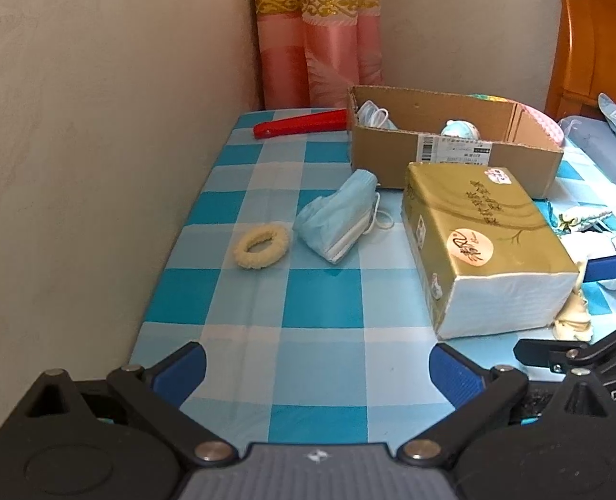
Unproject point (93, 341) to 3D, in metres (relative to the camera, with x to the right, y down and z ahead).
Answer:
(-0.133, 0.055, 0.186)

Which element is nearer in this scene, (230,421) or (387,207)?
(230,421)

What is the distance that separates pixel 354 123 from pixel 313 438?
0.26m

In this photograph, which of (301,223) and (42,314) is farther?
(301,223)

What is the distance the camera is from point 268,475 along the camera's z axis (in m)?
0.05

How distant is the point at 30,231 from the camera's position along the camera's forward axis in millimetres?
135

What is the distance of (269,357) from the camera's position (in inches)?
8.63

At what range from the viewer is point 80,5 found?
14.0 centimetres

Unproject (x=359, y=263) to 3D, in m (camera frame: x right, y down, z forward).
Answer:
(0.040, 0.011, 0.277)

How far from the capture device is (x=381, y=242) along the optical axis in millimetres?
295

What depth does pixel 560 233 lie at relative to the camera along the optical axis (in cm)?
28.4

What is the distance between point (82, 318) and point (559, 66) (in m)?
1.35

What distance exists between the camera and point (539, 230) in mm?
205

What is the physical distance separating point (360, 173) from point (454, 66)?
102.9cm

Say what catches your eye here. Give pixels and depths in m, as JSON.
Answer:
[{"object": "cardboard box", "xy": [455, 152], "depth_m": 0.307}, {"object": "red strip", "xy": [300, 122], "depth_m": 0.464}, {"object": "cream scrunchie", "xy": [261, 245], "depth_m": 0.292}, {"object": "gold tissue pack", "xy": [479, 240], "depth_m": 0.199}, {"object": "blue mask", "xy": [341, 221], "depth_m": 0.279}, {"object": "face mask", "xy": [372, 114], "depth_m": 0.367}]

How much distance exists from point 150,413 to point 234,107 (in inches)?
19.66

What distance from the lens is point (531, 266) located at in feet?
0.60

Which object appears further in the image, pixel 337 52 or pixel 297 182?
pixel 337 52
